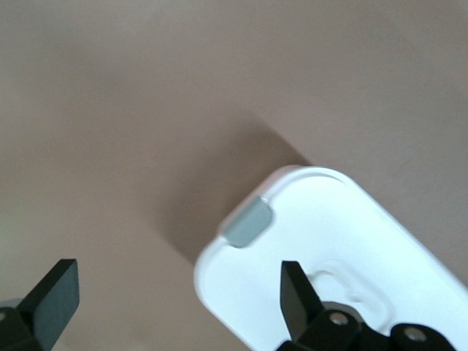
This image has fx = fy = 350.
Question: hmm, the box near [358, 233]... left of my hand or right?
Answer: right

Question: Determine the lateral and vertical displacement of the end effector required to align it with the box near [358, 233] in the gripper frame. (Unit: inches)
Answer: right by 8 inches, down by 2 inches

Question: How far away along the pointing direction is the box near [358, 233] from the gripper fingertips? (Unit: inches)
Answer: ~9 inches

